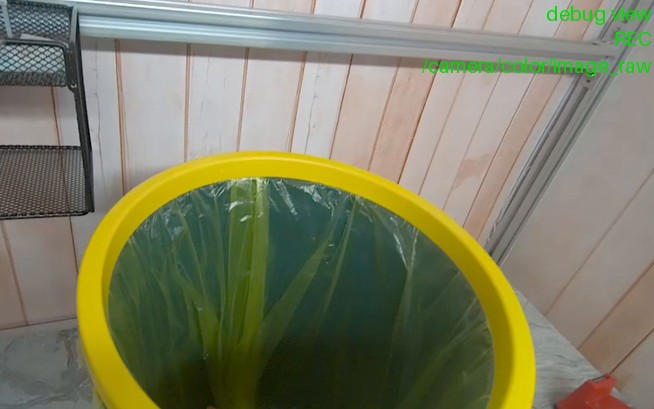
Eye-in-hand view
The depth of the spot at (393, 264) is 36.7 centimeters.
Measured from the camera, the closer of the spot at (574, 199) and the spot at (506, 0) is the spot at (506, 0).
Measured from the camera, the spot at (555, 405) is 61.5 centimeters away.
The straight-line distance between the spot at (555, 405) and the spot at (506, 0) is 51.8 centimeters.
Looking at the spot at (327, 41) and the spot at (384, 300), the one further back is the spot at (327, 41).
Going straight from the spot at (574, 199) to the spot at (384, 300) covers 55.6 centimeters.
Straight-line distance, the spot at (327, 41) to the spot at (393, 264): 24.7 centimeters.
